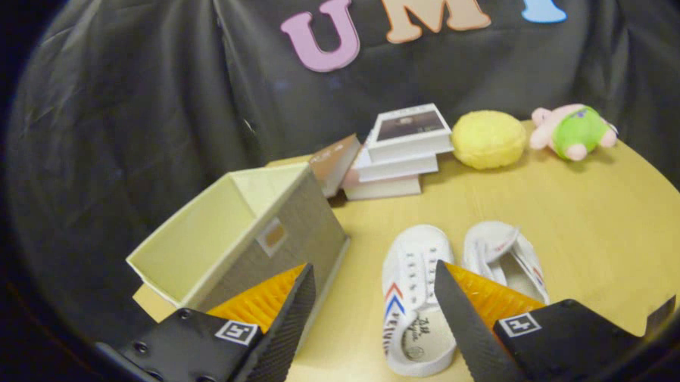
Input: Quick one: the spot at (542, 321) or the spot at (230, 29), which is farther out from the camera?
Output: spot at (230, 29)
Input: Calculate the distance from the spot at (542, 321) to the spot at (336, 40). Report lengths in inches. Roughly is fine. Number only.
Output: 38
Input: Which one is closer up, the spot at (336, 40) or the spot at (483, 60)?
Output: spot at (483, 60)
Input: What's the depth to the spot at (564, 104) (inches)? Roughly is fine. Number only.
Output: 21
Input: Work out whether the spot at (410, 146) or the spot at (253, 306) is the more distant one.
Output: spot at (410, 146)
